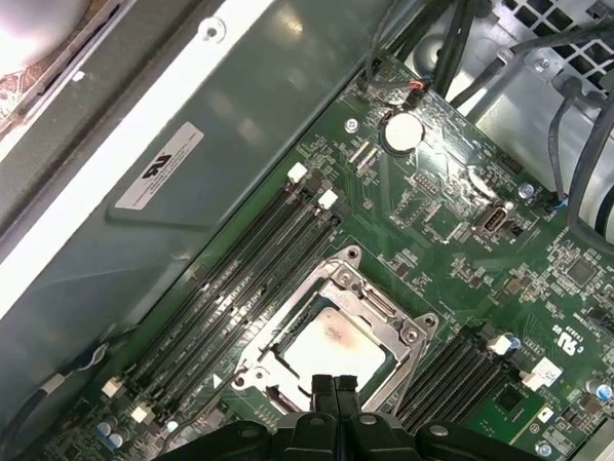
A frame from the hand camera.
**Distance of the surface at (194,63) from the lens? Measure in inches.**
3.0

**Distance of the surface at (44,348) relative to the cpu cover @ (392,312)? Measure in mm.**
156

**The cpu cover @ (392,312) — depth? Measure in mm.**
214

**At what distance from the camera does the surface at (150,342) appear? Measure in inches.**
8.8

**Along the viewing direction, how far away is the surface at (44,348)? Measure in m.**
0.146

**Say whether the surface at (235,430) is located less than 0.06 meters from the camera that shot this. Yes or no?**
No.

